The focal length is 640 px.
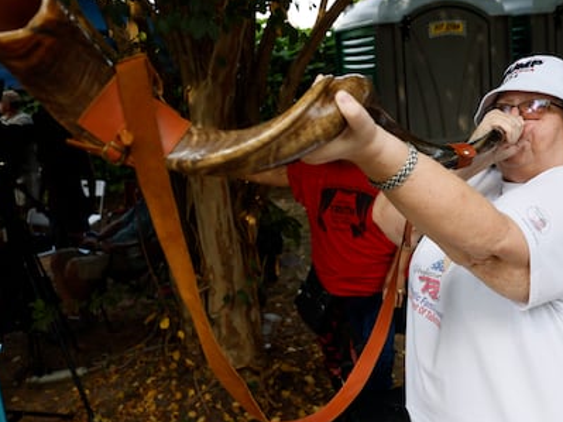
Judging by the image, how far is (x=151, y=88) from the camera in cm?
86

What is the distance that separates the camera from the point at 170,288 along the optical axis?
434cm

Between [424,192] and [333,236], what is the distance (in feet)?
7.08

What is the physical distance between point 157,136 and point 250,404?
0.65 meters

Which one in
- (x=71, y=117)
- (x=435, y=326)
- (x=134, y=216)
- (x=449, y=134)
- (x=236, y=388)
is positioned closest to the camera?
(x=71, y=117)

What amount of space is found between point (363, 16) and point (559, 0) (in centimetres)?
194

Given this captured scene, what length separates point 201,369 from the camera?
4062 millimetres

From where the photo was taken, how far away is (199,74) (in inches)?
132

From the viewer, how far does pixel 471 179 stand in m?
1.62

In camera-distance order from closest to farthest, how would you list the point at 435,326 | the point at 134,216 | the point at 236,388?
the point at 236,388 < the point at 435,326 < the point at 134,216

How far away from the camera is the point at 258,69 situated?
12.1 feet

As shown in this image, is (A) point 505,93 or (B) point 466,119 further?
(B) point 466,119

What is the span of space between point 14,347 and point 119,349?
1.05 m

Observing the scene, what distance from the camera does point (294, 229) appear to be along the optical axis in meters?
4.60

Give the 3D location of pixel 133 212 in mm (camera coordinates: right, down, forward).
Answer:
(-1205, 11, 5233)

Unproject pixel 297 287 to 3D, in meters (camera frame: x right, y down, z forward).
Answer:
(0.16, 0.76, 6.48)

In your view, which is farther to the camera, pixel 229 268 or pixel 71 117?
pixel 229 268

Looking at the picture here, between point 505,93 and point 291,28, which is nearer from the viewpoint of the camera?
point 505,93

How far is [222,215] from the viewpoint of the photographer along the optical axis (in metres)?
3.70

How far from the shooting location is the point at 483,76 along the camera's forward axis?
6.08 metres

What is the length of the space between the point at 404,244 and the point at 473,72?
484 centimetres

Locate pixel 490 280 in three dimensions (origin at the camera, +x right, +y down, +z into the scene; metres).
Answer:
(0.38, 0.12, 1.17)

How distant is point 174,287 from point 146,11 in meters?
1.66
